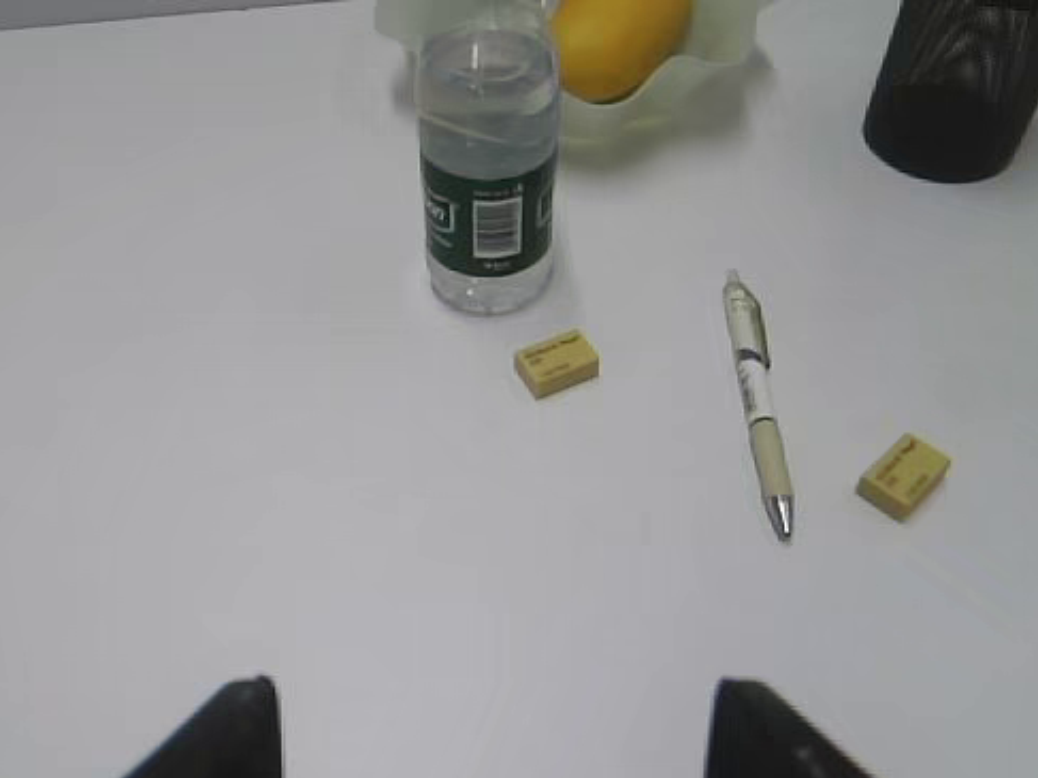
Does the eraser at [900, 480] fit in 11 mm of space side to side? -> No
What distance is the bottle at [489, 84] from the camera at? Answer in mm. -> 400
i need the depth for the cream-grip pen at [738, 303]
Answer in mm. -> 474
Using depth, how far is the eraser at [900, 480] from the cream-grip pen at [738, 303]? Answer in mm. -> 113
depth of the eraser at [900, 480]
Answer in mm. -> 409
